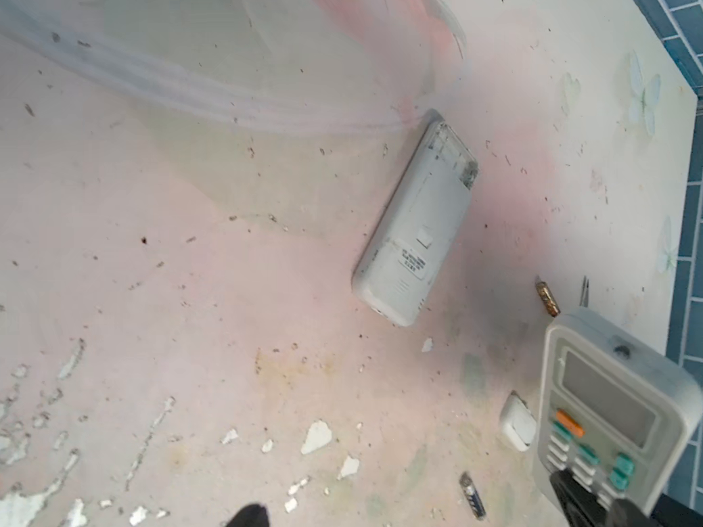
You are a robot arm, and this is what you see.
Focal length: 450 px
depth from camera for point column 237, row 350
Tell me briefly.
259 millimeters, roughly.
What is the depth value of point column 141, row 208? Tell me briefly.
229 millimeters, roughly.
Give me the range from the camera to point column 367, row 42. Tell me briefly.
Estimated at 290 millimeters.
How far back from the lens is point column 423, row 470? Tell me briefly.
Somewhere near 347 millimeters.
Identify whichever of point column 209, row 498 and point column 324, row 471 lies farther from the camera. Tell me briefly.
Point column 324, row 471 is the farther one.
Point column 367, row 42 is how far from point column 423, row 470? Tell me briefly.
They're about 288 millimeters apart.
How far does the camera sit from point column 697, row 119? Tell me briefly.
Estimated at 707 millimeters.
